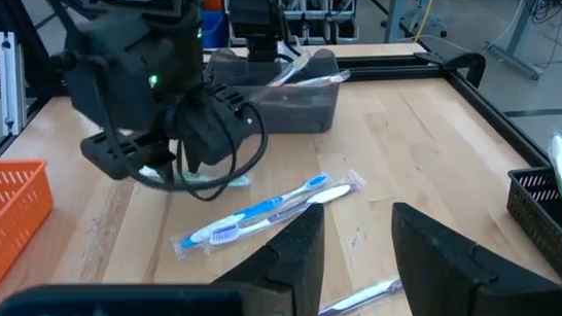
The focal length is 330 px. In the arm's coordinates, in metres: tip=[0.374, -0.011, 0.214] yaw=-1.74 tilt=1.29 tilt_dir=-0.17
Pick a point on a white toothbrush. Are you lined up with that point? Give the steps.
White toothbrush: pixel (560, 143)
Going straight down, the gripper lands: below the picture
Gap right in the picture ≈ 0.274 m
Gap up in the picture ≈ 0.253 m
Picture right, in the arm's axes = (cos(yaw), sin(yaw)) = (cos(-1.74), sin(-1.74)) = (-0.168, -0.986)
Picture up, in the arm's axes = (-sin(yaw), cos(yaw)) = (0.986, -0.168)
Move = gap right * picture right + gap up * picture up = 0.274 * (-0.168, -0.986) + 0.253 * (0.986, -0.168) = (0.203, -0.313) m
New position = tip + move = (0.374, -0.011) + (0.203, -0.313) = (0.577, -0.324) m
Length of the move = sqrt(0.203^2 + (-0.313)^2) = 0.373 m
Lined up (within 0.02 m)? 0.373 >= 0.02, so no
